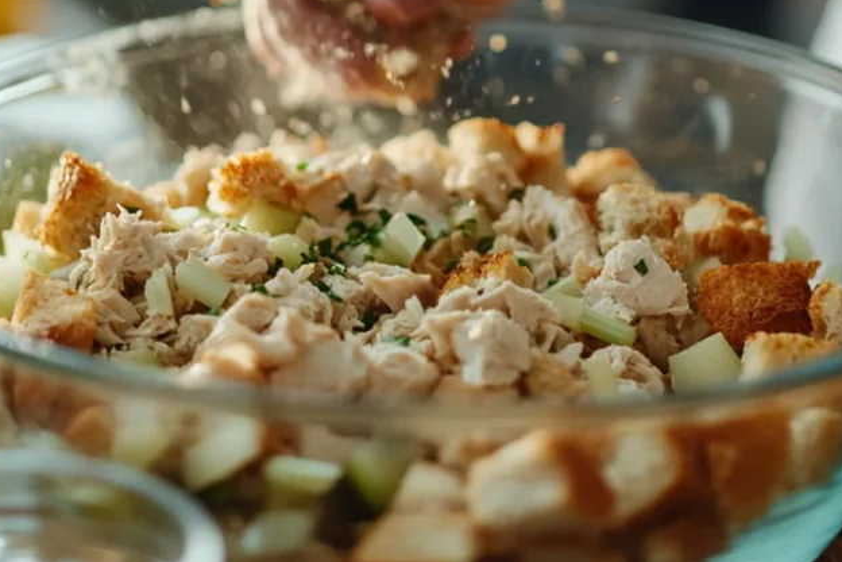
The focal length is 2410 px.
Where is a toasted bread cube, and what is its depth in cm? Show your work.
Location: (537, 488)
Edges: (467, 489), (607, 487)
Span in the image = √((607 − 467)² + (489 − 487)²) = 140 px
True span ≈ 2.7 cm
Depth = focal length × true span / span in the image = 2410 × 2.7 / 140 = 46.5 cm
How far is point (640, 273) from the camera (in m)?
0.57
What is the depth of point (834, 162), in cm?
65.2
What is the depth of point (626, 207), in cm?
62.1
